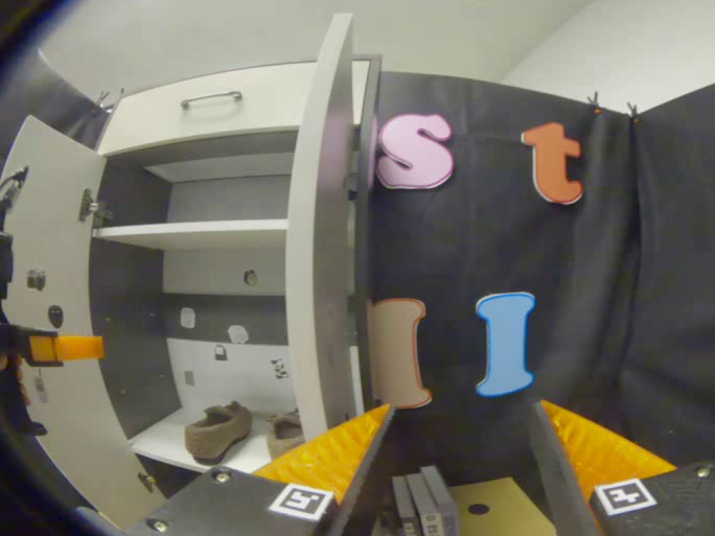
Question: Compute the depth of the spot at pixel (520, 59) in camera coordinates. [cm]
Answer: ~204.0 centimetres

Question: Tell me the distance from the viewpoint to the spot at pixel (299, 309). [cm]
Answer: ~18.5 centimetres

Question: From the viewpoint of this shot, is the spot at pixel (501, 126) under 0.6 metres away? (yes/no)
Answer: No

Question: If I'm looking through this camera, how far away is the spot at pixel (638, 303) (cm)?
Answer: ~66.7 centimetres

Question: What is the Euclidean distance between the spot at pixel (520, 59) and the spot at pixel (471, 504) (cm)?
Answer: ~318.4 centimetres

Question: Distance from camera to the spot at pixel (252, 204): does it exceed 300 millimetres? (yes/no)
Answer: Yes

